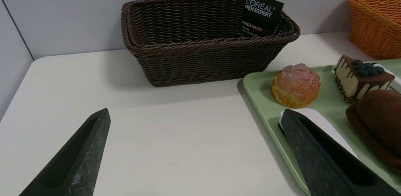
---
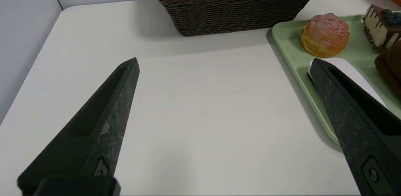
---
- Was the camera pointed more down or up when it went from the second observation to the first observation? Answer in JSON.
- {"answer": "up"}
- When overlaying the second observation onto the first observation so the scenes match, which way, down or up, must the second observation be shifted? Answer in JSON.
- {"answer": "down"}
